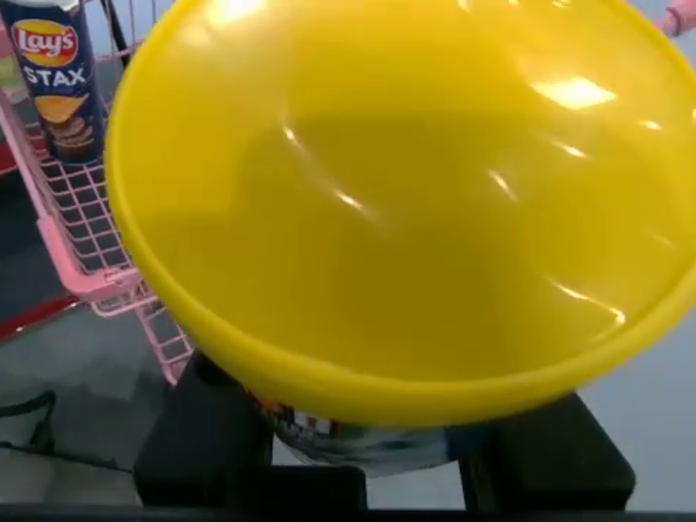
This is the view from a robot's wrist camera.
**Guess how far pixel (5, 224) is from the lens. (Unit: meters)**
Somewhere near 0.968 meters.

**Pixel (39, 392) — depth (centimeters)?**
About 96.8 centimeters.

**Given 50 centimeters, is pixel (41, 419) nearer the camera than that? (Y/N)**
N

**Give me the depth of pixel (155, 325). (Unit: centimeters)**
Looks like 102.0 centimeters.

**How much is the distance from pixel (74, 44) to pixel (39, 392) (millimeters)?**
~847 millimeters

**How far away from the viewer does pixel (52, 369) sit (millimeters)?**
The camera is 985 millimeters from pixel (52, 369).

